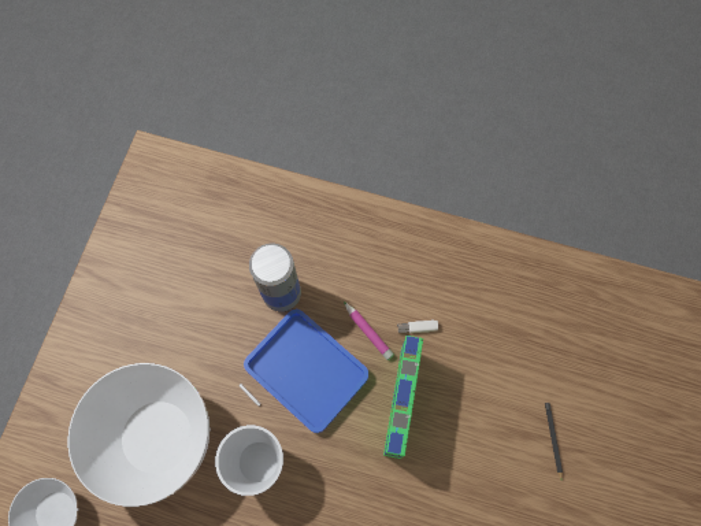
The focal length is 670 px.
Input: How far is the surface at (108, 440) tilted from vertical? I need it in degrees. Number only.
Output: 39
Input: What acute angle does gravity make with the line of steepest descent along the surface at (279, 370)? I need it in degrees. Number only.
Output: 90
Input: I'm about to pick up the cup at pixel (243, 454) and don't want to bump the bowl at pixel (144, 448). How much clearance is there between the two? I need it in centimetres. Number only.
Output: 1.4
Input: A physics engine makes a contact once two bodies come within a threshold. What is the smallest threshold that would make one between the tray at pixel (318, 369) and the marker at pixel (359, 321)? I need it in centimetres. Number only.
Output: 2.9
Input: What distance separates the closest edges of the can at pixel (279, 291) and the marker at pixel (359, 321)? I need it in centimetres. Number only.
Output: 5.9
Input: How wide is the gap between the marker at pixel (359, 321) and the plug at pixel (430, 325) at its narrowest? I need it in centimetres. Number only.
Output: 2.3
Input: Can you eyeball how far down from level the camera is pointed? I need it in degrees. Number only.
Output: 72
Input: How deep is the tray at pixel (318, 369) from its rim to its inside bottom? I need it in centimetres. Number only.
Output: 1.3
